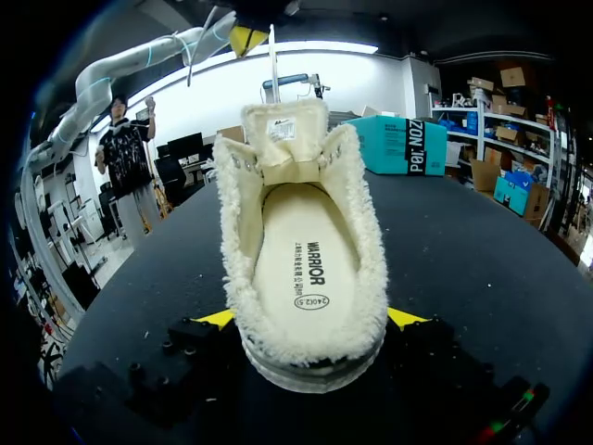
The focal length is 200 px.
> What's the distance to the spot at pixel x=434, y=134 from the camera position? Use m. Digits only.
0.376
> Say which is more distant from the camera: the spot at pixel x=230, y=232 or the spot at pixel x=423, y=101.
spot at pixel x=423, y=101
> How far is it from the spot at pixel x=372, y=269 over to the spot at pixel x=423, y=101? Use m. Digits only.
4.242
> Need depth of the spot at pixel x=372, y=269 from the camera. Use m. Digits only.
0.075
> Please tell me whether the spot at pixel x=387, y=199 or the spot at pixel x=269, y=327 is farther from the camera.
spot at pixel x=387, y=199
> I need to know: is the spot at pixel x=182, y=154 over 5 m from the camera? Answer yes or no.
no
